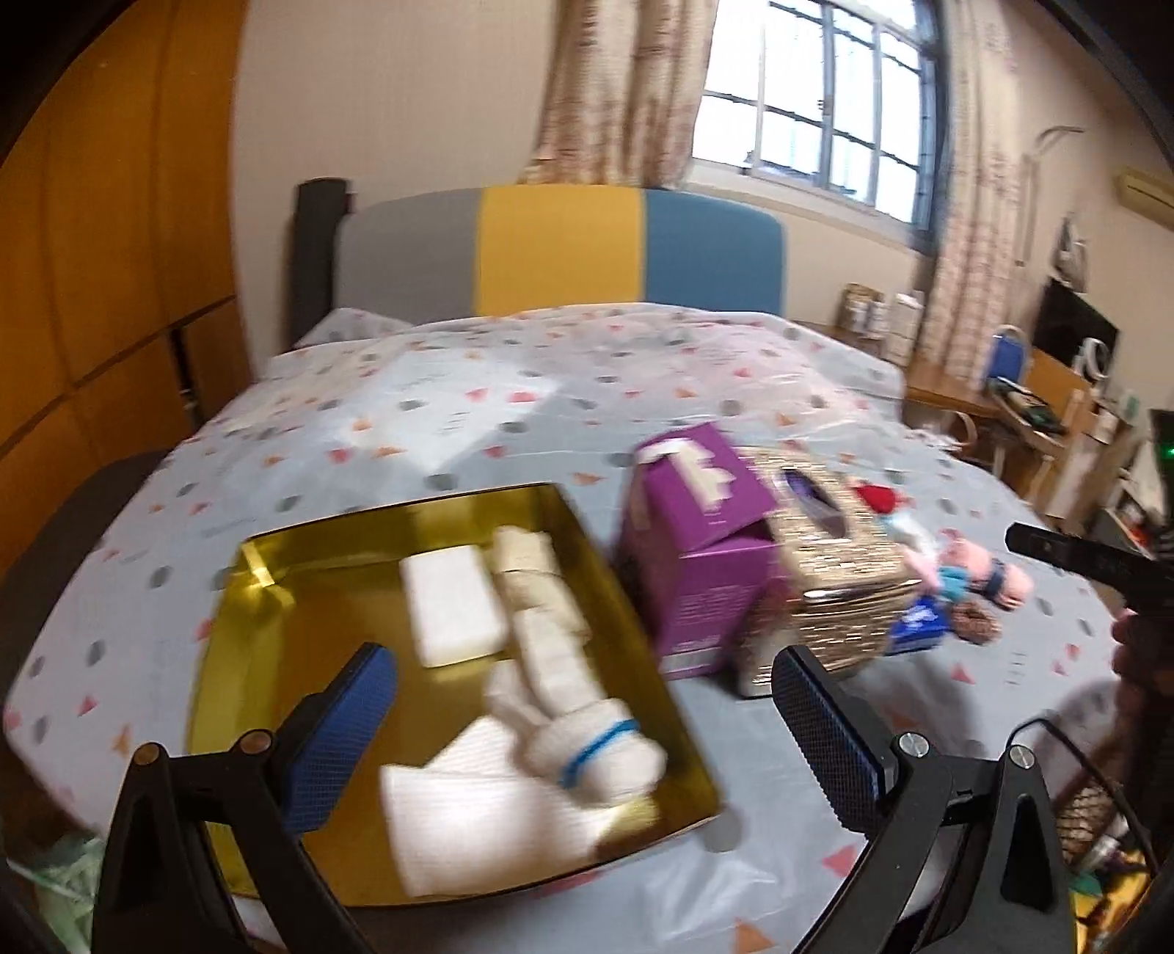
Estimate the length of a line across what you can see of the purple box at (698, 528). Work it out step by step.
Actual span ≈ 16.4 cm
Edge pixels: (691, 675), (703, 424)
Span in pixels = sqrt((703 - 691)^2 + (675 - 424)^2) = 251 px
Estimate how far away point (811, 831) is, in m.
0.191
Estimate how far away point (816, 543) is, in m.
0.250
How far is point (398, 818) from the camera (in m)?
0.171
